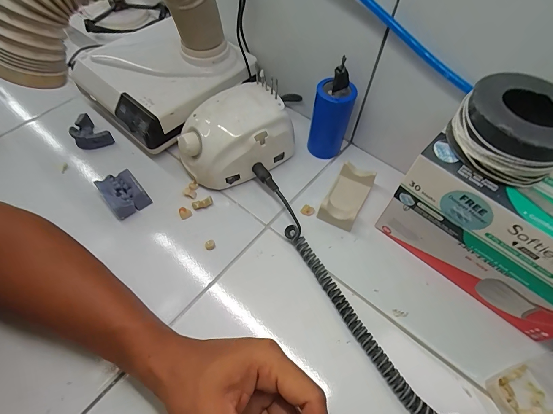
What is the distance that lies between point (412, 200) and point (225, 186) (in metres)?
0.228

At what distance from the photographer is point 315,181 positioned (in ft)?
1.378

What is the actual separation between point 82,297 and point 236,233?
201mm

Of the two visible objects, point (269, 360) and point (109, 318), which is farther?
point (109, 318)

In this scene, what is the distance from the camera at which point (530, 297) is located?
0.911 ft

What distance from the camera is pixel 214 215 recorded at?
40.0 cm

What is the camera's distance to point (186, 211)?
378 mm

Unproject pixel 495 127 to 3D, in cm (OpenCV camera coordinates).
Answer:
(15.3, -5.6, 20.9)

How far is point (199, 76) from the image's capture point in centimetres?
41.4

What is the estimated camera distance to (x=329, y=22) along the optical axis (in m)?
0.539

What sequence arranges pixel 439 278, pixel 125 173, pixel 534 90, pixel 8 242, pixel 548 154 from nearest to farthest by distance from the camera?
pixel 548 154, pixel 534 90, pixel 8 242, pixel 439 278, pixel 125 173

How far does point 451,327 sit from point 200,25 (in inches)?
18.80

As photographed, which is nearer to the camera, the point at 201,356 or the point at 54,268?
the point at 201,356

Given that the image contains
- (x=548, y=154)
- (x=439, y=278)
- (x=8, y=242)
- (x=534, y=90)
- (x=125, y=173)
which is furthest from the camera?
(x=125, y=173)

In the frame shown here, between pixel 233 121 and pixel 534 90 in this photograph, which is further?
pixel 233 121

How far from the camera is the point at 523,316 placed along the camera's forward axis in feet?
0.974

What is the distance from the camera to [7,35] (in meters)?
0.249

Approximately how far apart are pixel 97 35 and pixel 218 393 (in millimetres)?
517

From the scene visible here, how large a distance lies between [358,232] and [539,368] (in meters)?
0.218

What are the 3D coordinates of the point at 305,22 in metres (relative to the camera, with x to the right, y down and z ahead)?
(0.052, -0.330, 0.532)

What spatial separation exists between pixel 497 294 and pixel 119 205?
1.396ft

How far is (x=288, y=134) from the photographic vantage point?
396 millimetres

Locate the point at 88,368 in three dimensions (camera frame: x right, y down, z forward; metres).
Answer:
(-0.180, 0.155, 0.286)
